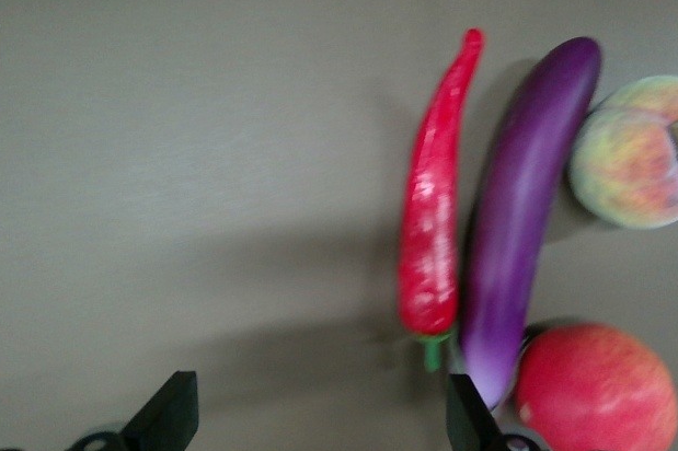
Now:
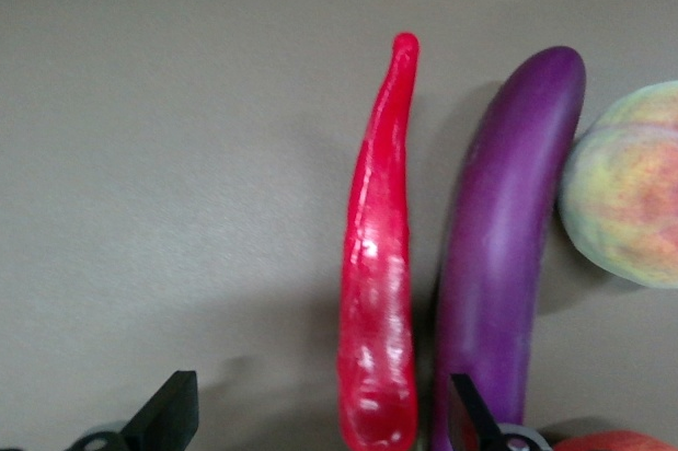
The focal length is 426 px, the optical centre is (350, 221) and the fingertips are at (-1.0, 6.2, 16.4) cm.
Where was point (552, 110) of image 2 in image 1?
[572, 92]
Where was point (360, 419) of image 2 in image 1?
[415, 307]
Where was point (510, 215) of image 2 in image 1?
[534, 171]
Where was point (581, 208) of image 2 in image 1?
[585, 168]
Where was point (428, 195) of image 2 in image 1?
[470, 148]
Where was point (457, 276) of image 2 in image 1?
[490, 212]
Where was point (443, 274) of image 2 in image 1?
[478, 209]
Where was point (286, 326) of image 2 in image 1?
[358, 242]
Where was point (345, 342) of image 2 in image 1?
[406, 255]
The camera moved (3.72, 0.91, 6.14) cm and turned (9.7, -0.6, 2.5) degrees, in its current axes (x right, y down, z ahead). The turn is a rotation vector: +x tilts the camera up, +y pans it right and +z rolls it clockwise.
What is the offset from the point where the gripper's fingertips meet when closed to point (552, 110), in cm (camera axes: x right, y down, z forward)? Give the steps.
Same point in image 1: (572, 92)
Lens distortion: small
Corrected for the turn = (572, 92) rotated by (-9.7, 0.6, -2.5) degrees = (565, 158)
Shift in y = 158 - 110 = 48 px
Pixels from centre = 158 - 221 = -63 px
Depth = (focal length * move down - pixels from centre * move ahead) / shift = (426 * 0.91 - (-63) * 6.14) / 48 = (387.66 - (-386.82)) / 48 = 774.48 / 48 = 16.1 cm
Right of the camera = (x - centre x) * depth / focal length = (552 - 350) * 16.1 / 426 = 7.6 cm
Down from the camera = (y - centre y) * depth / focal length = (110 - 221) * 16.1 / 426 = -4.2 cm
Offset = (right, down, depth) - fingertips = (7.6, -4.2, 16.1) - (-1.0, 6.2, 16.4) = (8.6, -10.4, -0.3) cm
Would the fingertips close on that exact spot? no
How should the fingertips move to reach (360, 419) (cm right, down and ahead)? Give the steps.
Same point in image 1: (415, 307)
Lens distortion: small
Corrected for the turn = (415, 307) rotated by (-9.7, 0.6, -2.5) degrees = (428, 382)
Shift in x = 428 - 360 = 68 px
Pixels from centre = 428 - 350 = 78 px
Depth = (focal length * move right - pixels from centre * move ahead) / shift = (426 * 3.72 - 78 * 6.14) / 68 = (1584.72 - 478.92) / 68 = 1105.8 / 68 = 16.3 cm
Right of the camera = (x - centre x) * depth / focal length = (360 - 350) * 16.3 / 426 = 0.4 cm
Down from the camera = (y - centre y) * depth / focal length = (419 - 221) * 16.3 / 426 = 7.6 cm
Offset = (right, down, depth) - fingertips = (0.4, 7.6, 16.3) - (-1.0, 6.2, 16.4) = (1.4, 1.4, -0.1) cm
Would the fingertips close on that exact spot? maybe
